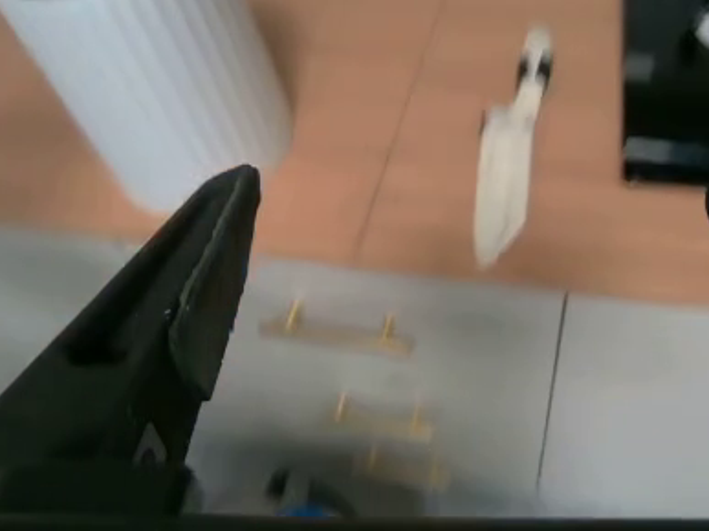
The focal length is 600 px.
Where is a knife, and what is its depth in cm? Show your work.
Location: (506, 156)
Endpoints: (478, 142), (533, 151)
Span in pixels = √((533 − 478)² + (151 − 142)²) = 56 px
Physical span ≈ 4.2 cm
Distance from the camera = focal length × physical span / span in pixels = 600 × 4.2 / 56 = 45.0 cm
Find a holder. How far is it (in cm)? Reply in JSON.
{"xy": [136, 37], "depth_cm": 37.1}
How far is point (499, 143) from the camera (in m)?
0.453
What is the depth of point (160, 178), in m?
0.444
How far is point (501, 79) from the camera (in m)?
0.511
